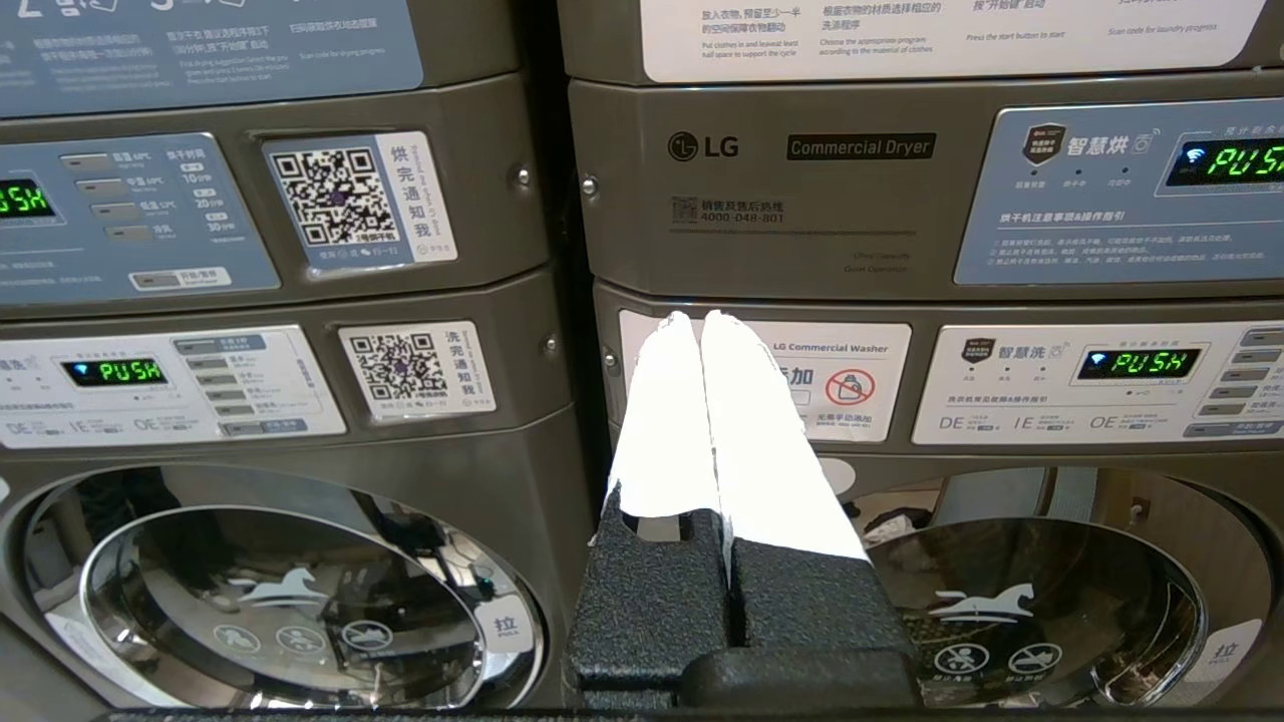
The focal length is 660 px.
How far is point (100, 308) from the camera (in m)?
0.449
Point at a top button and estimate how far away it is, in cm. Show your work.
Location: (91, 161)
Edges: (62, 164), (112, 162)
Size in the image = sqrt((112 - 62)^2 + (164 - 162)^2) = 50 px
Physical size: about 2.9 cm
Depth = focal length * physical size / size in the image = 660 * 2.9 / 50 = 38.3 cm
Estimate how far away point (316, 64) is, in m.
0.359
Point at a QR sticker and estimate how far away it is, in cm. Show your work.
Location: (336, 194)
Edges: (287, 200), (388, 194)
Size in the image = sqrt((388 - 287)^2 + (200 - 194)^2) = 101 px
Physical size: about 6.4 cm
Depth = focal length * physical size / size in the image = 660 * 6.4 / 101 = 41.8 cm
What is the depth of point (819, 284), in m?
0.415
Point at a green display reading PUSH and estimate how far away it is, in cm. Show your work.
Location: (1144, 362)
Edges: (1081, 365), (1195, 363)
Size in the image = sqrt((1195 - 1081)^2 + (365 - 363)^2) = 114 px
Physical size: about 7.5 cm
Depth = focal length * physical size / size in the image = 660 * 7.5 / 114 = 43.4 cm
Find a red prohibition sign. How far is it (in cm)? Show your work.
Location: (849, 387)
Edges: (826, 387), (875, 387)
Size in the image = 875 - 826 = 49 px
Physical size: about 3.5 cm
Depth = focal length * physical size / size in the image = 660 * 3.5 / 49 = 47.1 cm
